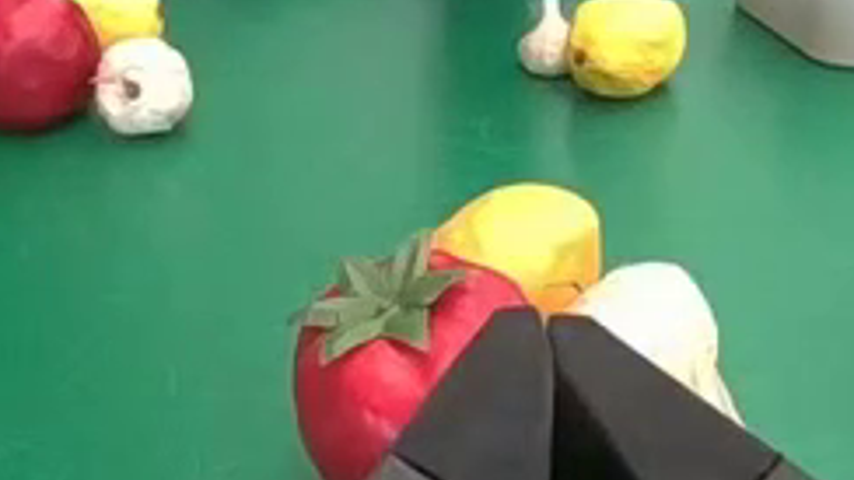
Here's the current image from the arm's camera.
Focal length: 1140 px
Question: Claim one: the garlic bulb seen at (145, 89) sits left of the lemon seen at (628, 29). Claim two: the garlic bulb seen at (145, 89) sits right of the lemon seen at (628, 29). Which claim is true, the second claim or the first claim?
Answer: the first claim

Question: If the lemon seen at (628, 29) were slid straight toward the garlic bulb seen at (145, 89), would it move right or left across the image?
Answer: left

